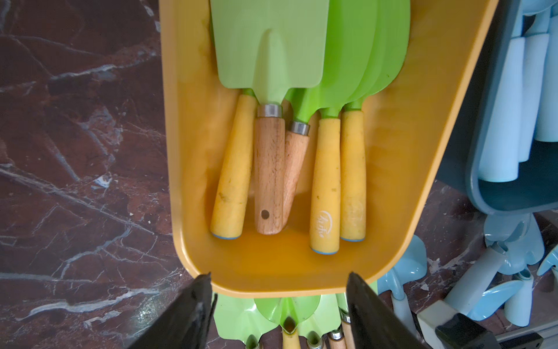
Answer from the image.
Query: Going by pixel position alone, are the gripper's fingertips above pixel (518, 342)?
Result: Yes.
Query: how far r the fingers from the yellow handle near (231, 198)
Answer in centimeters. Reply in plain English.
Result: The separation between the fingertips and the yellow handle near (231, 198) measures 6.8 cm.
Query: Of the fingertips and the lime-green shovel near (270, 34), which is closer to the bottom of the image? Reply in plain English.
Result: The fingertips are nearer the bottom of the image than the lime-green shovel near (270, 34).
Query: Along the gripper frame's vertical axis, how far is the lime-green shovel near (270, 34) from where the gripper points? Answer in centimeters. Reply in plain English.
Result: The up/down move of the end effector in its own frame that lines it up with the lime-green shovel near (270, 34) is 10.5 cm up.
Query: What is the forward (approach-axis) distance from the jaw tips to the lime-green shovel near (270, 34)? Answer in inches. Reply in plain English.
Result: In the pointing direction, the distance still to close between the jaws and the lime-green shovel near (270, 34) is 3.3 in.
